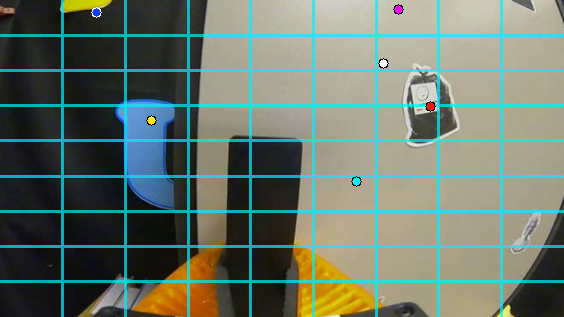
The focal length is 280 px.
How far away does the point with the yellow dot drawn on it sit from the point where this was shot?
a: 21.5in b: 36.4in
a: 21.5in
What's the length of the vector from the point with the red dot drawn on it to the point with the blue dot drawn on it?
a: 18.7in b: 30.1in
b: 30.1in
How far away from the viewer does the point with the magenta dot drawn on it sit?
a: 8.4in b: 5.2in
b: 5.2in
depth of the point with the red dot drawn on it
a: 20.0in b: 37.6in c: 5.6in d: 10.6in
c: 5.6in
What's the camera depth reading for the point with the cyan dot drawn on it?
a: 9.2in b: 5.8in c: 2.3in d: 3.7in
b: 5.8in
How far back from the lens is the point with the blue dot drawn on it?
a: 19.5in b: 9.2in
a: 19.5in
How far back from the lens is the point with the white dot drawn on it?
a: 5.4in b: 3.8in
a: 5.4in
